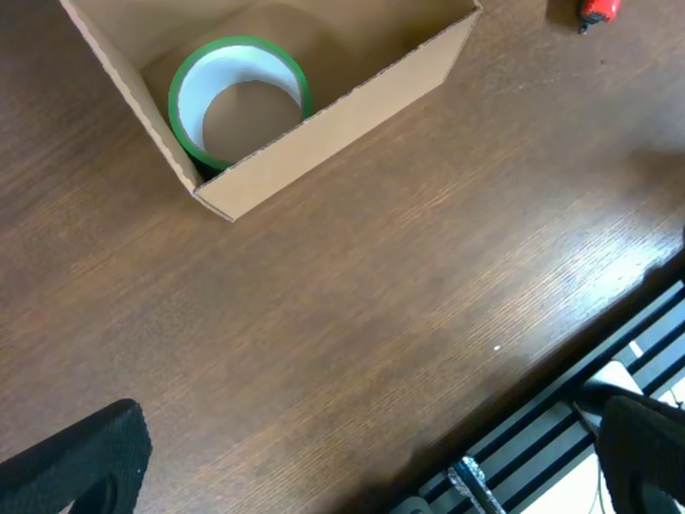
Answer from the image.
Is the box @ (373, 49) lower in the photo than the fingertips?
No.
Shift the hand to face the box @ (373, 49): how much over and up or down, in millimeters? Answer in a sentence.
To center the box @ (373, 49) on the tool axis, the gripper moves 5 millimeters left and 60 millimeters up.
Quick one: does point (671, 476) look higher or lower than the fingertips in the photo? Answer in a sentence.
Point (671, 476) is lower in the photo.
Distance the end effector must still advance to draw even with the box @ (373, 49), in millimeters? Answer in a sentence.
Depth-wise, along the approach, the box @ (373, 49) lies in front of the fingers by 319 millimeters.
